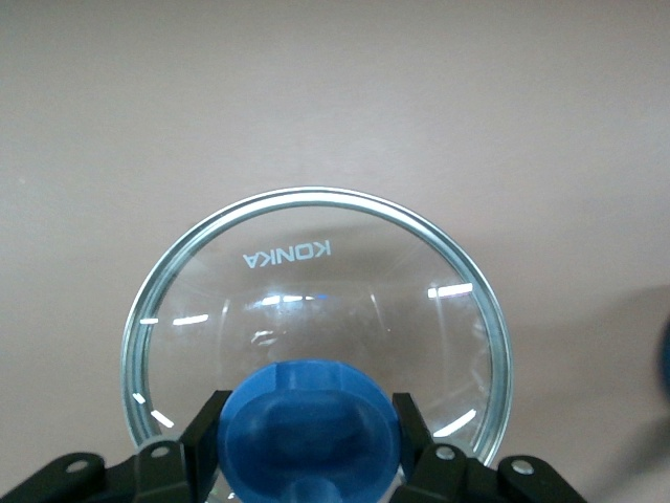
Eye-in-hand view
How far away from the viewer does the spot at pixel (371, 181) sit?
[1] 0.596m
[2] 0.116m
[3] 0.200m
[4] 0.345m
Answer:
4
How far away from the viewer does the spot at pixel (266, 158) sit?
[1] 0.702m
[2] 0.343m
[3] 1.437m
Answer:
2
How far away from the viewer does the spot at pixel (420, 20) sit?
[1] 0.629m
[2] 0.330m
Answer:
2
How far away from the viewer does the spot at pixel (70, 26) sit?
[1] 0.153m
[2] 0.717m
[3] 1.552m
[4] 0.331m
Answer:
4
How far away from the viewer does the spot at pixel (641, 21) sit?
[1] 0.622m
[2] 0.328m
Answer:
2
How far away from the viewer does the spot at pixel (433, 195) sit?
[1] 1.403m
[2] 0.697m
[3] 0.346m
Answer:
3
